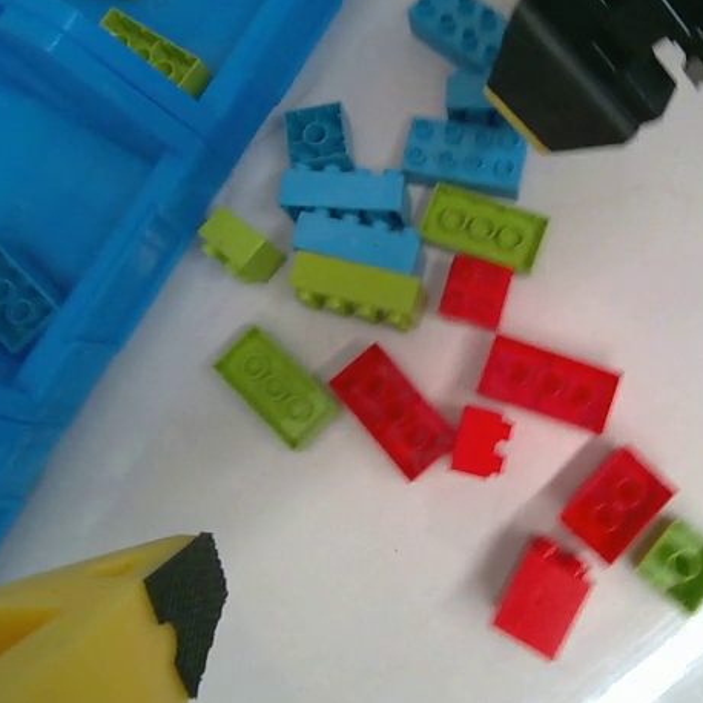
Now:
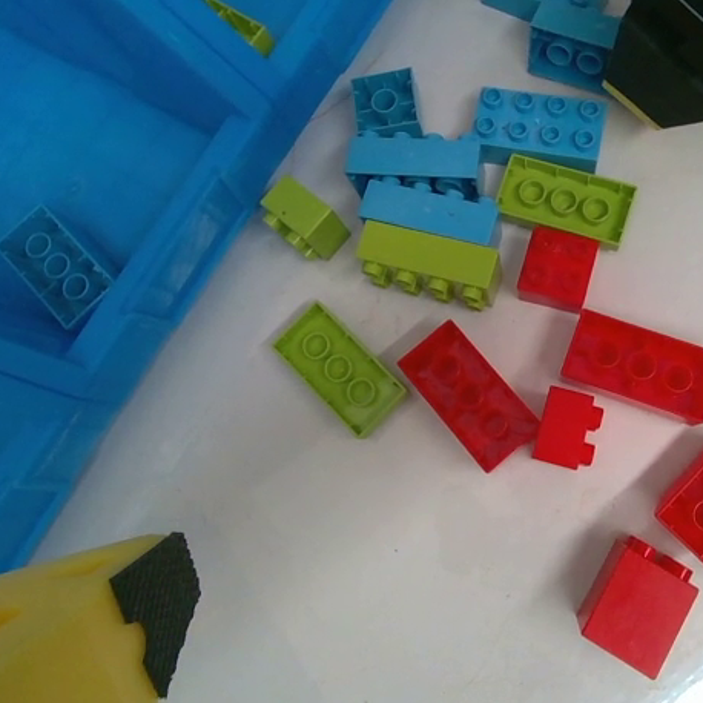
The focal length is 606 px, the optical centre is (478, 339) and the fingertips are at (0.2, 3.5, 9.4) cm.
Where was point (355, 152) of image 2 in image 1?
[287, 185]
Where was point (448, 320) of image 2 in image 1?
[375, 343]
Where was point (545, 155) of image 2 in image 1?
[470, 183]
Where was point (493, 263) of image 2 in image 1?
[415, 290]
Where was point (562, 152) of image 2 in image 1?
[486, 180]
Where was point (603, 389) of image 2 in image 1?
[516, 404]
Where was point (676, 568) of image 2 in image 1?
[576, 564]
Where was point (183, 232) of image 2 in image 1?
[124, 262]
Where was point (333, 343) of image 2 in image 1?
[270, 363]
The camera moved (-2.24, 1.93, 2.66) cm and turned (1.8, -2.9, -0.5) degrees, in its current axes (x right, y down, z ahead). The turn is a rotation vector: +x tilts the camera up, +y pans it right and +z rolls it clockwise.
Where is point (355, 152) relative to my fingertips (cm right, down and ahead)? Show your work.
In image 1: (287, 185)
Lens distortion: small
With the camera's turn undone = (287, 185) rotated by (-1.8, 2.9, 0.5) degrees = (323, 206)
Disparity in y = 206 - 152 = 54 px
Pixels from centre = 206 - 339 = -133 px
Depth = (focal length * move down - pixels from centre * move ahead) / disparity = (606 * 1.93 - (-133) * 2.66) / 54 = (1169.58 - (-353.78)) / 54 = 1523.36 / 54 = 28.2 cm
Right of the camera = (x - centre x) * depth / focal length = (355 - 478) * 28.2 / 606 = -5.7 cm
Down from the camera = (y - centre y) * depth / focal length = (152 - 339) * 28.2 / 606 = -8.7 cm
From the fingertips = (right, down, depth) - fingertips = (-5.7, -8.7, 28.2) - (0.2, 3.5, 9.4) = (-5.9, -12.2, 18.8) cm
Between the fingers? no
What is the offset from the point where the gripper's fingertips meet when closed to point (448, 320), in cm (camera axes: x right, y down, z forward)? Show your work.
In image 1: (375, 343)
Lens distortion: small
With the camera's turn undone = (375, 343) rotated by (-1.8, 2.9, 0.5) degrees = (406, 361)
Disparity in x = 406 - 448 = -42 px
Pixels from centre = 406 - 478 = -72 px
Depth = (focal length * move right - pixels from centre * move ahead) / disparity = (606 * (-2.24) - (-72) * 2.66) / (-42) = (-1357.44 - (-191.52)) / (-42) = -1165.92 / (-42) = 27.8 cm
Right of the camera = (x - centre x) * depth / focal length = (448 - 478) * 27.8 / 606 = -1.4 cm
Down from the camera = (y - centre y) * depth / focal length = (320 - 339) * 27.8 / 606 = -0.9 cm
From the fingertips = (right, down, depth) - fingertips = (-1.4, -0.9, 27.8) - (0.2, 3.5, 9.4) = (-1.6, -4.4, 18.4) cm
Between the fingers? no
